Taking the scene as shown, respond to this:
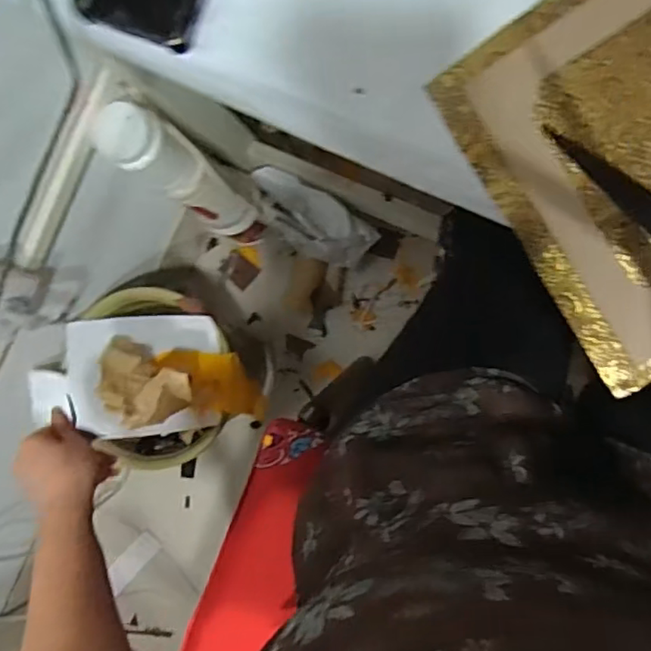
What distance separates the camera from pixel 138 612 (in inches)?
46.71

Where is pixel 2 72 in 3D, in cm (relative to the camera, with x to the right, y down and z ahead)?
(-30.6, -24.4, 64.5)

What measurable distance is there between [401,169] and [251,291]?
2.543ft

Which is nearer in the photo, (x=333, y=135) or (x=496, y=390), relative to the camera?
(x=333, y=135)

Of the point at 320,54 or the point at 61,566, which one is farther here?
the point at 61,566

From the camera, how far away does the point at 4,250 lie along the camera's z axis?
2.496ft

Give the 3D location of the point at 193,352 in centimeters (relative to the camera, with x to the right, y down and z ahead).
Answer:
(-18.3, 4.2, 89.7)

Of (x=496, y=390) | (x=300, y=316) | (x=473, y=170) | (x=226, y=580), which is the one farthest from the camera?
(x=300, y=316)

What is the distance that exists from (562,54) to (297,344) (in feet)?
2.697

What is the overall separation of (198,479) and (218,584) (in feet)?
1.692

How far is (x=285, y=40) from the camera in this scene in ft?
1.284

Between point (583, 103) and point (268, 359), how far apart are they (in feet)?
2.786

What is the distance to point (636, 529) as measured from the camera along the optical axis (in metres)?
0.340

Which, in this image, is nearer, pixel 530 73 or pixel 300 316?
pixel 530 73

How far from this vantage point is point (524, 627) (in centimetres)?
23.5

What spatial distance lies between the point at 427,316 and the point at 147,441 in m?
0.525

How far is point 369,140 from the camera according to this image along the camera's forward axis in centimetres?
38.6

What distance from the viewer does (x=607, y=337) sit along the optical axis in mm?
343

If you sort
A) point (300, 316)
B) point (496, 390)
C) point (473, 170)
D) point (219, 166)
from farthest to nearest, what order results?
point (300, 316)
point (219, 166)
point (496, 390)
point (473, 170)

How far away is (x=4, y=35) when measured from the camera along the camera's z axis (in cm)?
62.1

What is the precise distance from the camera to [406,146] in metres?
0.377

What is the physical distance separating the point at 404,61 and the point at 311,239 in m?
0.653

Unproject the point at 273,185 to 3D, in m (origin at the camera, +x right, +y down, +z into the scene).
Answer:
(-0.074, -0.222, 0.993)
